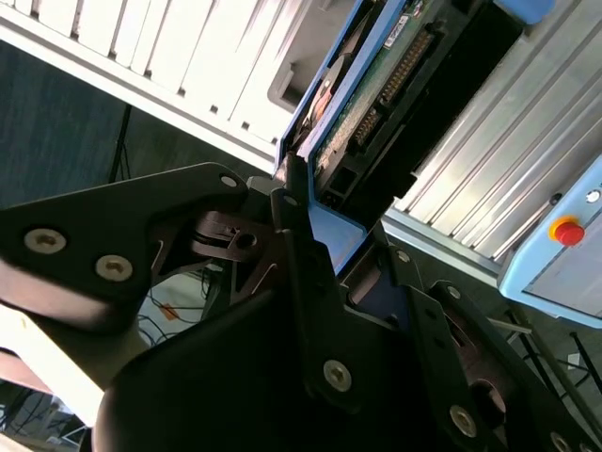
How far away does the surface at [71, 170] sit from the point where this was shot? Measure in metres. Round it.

Approx. 1.37 metres.

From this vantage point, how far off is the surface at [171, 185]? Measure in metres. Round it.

Approx. 0.10 metres.

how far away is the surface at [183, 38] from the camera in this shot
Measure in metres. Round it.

Approx. 0.39 metres.

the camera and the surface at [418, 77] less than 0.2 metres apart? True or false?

True.

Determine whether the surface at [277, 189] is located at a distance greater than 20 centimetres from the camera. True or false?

False.

